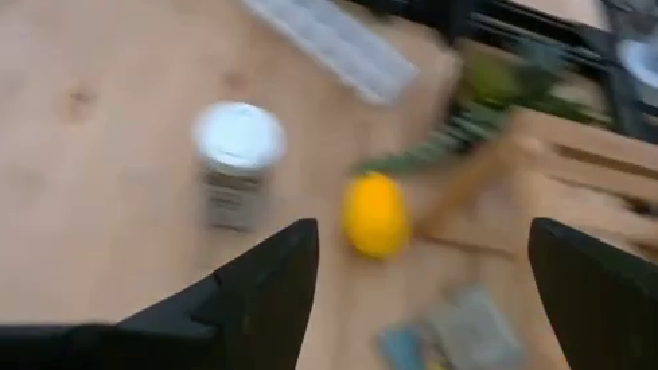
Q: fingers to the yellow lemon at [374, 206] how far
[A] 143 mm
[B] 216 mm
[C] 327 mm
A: [B] 216 mm
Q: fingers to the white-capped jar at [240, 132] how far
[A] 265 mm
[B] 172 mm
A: [B] 172 mm
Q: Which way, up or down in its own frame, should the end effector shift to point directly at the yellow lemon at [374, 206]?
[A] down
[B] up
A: [A] down
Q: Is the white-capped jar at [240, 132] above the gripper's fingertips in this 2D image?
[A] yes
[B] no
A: [A] yes
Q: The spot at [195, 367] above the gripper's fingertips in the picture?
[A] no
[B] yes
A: [A] no
